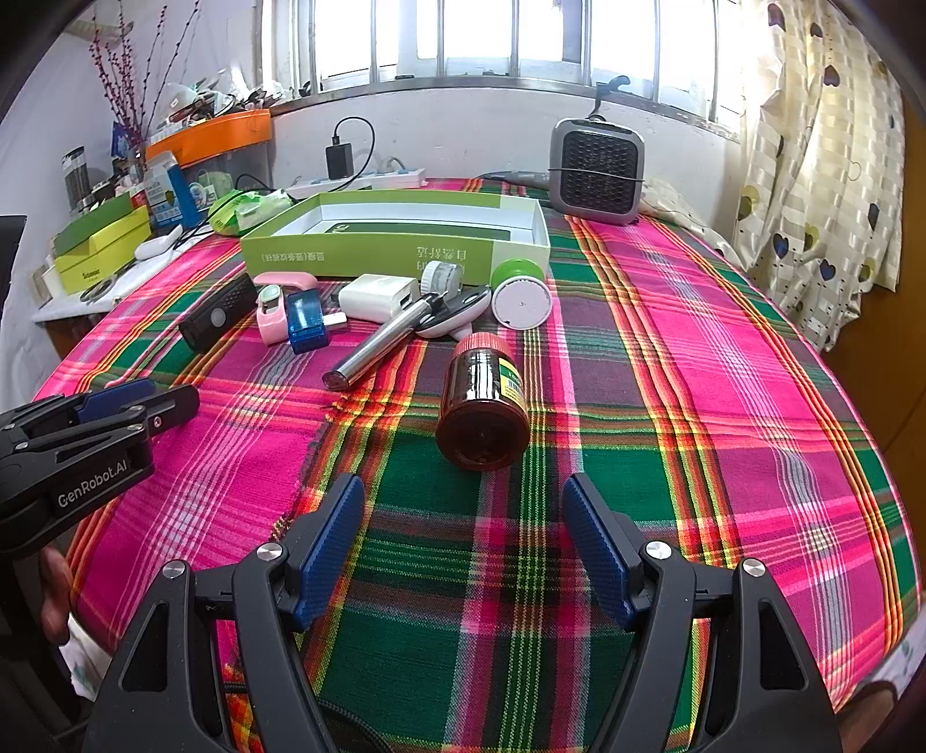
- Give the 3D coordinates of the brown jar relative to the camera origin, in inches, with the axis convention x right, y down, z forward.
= (0.3, 0.2, 4.2)
